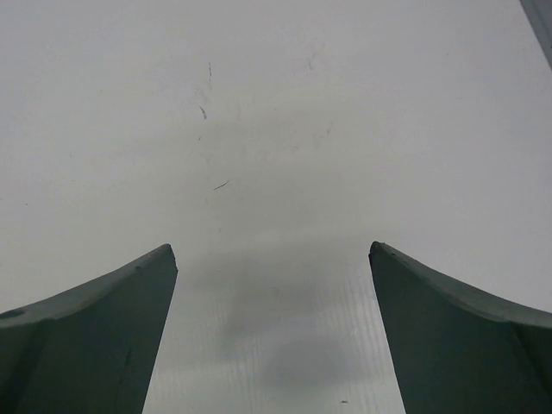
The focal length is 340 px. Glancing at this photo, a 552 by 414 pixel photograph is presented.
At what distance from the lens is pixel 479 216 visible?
24.3 cm

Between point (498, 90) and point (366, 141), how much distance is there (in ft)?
0.39

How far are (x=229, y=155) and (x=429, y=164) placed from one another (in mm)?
156

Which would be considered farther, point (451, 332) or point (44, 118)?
point (44, 118)

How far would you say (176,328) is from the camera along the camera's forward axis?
0.23 m

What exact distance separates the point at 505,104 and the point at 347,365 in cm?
23.6

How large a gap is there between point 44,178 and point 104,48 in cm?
13.2

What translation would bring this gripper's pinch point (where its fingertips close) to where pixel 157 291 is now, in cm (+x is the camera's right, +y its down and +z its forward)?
(-4.3, 1.2, -2.6)

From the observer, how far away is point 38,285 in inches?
9.80

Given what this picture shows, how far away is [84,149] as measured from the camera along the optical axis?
0.916 ft

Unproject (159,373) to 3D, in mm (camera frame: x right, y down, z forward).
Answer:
(-79, 110, 227)

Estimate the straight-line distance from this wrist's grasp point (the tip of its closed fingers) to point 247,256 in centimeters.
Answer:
9.9

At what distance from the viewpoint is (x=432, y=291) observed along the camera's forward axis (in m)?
0.09

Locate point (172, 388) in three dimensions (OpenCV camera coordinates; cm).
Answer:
(-7.0, 11.9, 22.4)

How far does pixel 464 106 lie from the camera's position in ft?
0.88

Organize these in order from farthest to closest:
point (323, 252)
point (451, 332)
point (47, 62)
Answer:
point (47, 62), point (323, 252), point (451, 332)

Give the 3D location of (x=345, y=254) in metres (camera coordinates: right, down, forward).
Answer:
(0.049, 0.031, 0.241)

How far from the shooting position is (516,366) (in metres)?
0.06

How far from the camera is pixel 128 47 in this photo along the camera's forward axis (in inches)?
12.09

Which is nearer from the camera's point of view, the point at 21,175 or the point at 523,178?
the point at 523,178

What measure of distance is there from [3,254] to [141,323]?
22.4cm

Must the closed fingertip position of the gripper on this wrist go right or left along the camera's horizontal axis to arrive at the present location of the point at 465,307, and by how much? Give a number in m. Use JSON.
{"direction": "right", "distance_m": 0.046}

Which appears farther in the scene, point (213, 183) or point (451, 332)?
point (213, 183)

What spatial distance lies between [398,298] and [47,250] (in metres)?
0.26

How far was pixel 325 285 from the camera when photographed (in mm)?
236

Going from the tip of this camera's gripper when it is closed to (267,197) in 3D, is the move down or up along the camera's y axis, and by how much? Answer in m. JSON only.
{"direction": "up", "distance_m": 0.029}

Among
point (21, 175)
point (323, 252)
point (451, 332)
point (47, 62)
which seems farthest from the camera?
point (47, 62)
